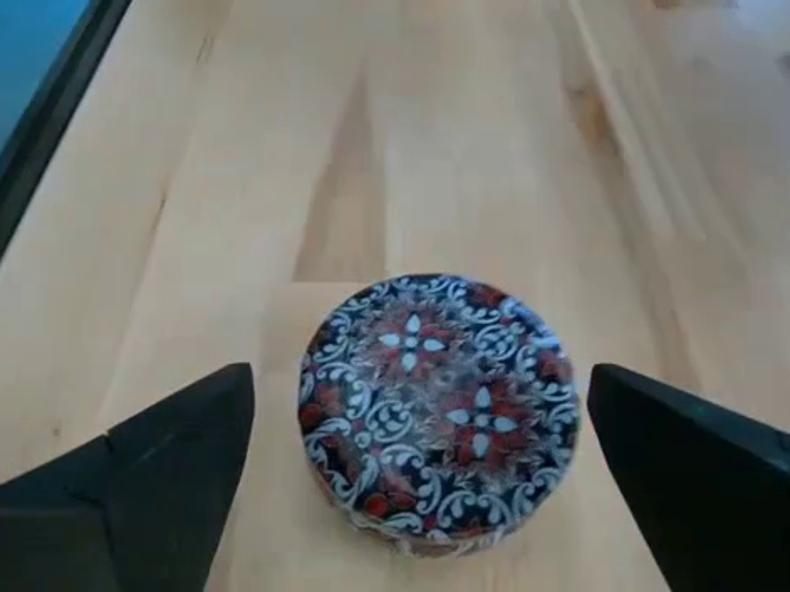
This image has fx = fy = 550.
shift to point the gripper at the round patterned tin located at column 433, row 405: Left 0mm; down 4mm.
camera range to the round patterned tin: 109mm.
